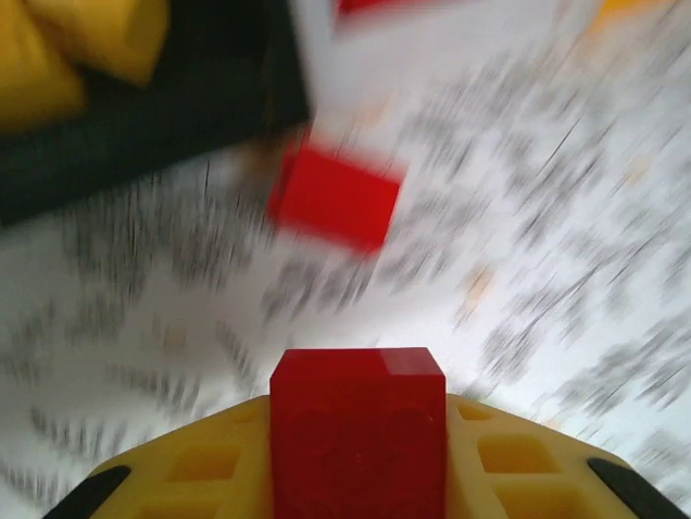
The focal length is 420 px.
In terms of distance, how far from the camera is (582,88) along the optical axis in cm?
20.2

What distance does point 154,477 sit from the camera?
0.061m

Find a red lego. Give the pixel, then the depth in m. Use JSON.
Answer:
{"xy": [356, 429], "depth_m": 0.072}

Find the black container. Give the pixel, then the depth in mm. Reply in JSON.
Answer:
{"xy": [138, 130], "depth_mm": 133}

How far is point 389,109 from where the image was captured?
0.611 ft

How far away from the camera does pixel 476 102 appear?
7.59 inches

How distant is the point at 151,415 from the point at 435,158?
6.17 inches

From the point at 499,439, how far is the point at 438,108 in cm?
15.5

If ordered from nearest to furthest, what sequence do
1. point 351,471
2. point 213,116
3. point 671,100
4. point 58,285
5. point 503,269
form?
point 351,471
point 213,116
point 58,285
point 503,269
point 671,100

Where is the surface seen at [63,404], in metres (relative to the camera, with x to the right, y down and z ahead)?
(-0.105, 0.054, 0.157)

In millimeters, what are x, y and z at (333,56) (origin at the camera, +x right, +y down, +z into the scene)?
(-4, -67, 138)

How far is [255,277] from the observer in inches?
6.76

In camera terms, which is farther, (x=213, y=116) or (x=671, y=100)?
(x=671, y=100)

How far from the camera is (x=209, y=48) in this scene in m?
0.172

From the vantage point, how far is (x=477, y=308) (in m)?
0.184

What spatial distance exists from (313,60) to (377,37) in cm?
2.4

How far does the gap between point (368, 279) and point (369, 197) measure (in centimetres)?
4.2

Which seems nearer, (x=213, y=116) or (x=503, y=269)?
(x=213, y=116)

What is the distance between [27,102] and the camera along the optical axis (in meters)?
0.139
